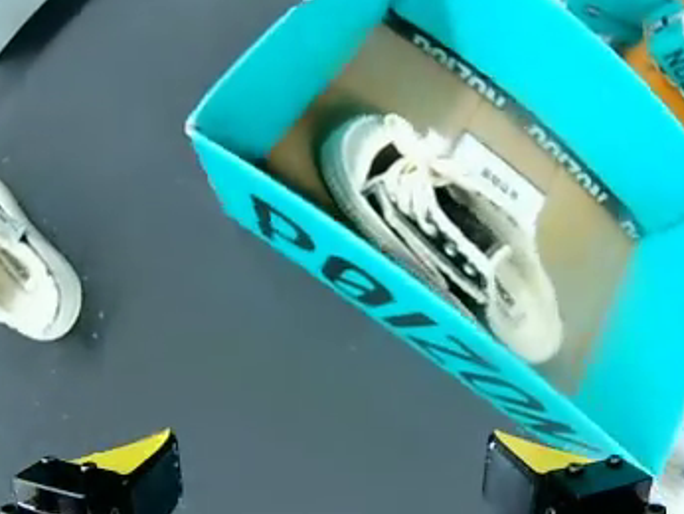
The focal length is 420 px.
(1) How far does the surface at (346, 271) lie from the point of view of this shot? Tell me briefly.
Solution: From the viewpoint of this photo, the surface at (346, 271) is 26.6 centimetres away.
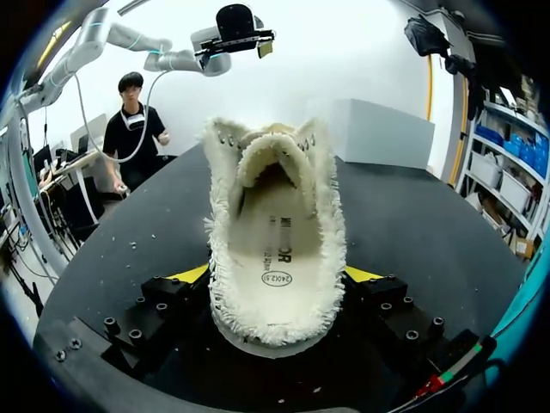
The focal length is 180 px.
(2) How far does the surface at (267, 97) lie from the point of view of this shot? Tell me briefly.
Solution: From the viewpoint of this photo, the surface at (267, 97) is 133.3 centimetres away.
